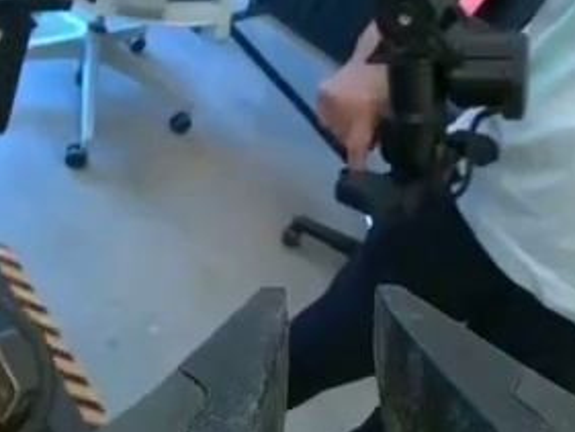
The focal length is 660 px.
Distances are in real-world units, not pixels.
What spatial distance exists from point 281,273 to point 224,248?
189 millimetres

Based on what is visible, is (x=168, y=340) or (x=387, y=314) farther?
(x=168, y=340)

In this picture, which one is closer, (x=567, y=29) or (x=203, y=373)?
(x=203, y=373)

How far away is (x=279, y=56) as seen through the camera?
9.553 feet

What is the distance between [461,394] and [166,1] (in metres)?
1.784

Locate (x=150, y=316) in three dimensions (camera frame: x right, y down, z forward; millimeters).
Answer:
(-346, 252, 1668)

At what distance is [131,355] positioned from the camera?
5.138 ft

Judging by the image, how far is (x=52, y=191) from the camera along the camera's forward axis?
1.790 metres

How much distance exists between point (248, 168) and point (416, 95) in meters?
1.787

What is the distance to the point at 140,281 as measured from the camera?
67.86 inches

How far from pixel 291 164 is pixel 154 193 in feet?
1.984

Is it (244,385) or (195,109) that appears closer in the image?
(244,385)

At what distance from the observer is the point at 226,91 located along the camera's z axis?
2526 mm

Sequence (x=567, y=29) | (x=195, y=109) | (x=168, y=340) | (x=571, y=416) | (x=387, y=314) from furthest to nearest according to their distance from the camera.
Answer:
(x=195, y=109)
(x=168, y=340)
(x=567, y=29)
(x=387, y=314)
(x=571, y=416)

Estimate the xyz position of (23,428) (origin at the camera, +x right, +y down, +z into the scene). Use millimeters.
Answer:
(-175, 141, 435)

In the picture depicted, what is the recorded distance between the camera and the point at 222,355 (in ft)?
0.258

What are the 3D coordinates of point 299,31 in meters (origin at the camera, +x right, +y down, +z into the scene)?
(0.054, -0.845, 3.017)

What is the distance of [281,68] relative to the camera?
9.332ft

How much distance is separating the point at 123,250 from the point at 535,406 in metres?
1.763

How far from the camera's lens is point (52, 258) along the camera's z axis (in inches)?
64.72

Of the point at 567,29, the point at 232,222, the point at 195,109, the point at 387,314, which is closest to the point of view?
the point at 387,314

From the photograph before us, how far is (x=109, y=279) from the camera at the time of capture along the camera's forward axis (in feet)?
5.523

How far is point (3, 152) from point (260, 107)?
1047 mm
